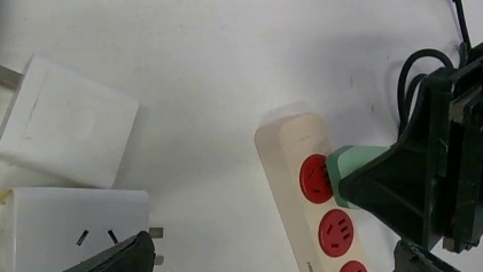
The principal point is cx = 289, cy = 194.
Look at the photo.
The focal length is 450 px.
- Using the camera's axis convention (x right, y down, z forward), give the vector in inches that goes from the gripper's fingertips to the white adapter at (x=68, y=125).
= -4.1, -2.1, 2.9
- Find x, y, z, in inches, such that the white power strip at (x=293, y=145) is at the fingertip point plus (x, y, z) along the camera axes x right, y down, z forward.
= 0.3, -2.1, 6.8
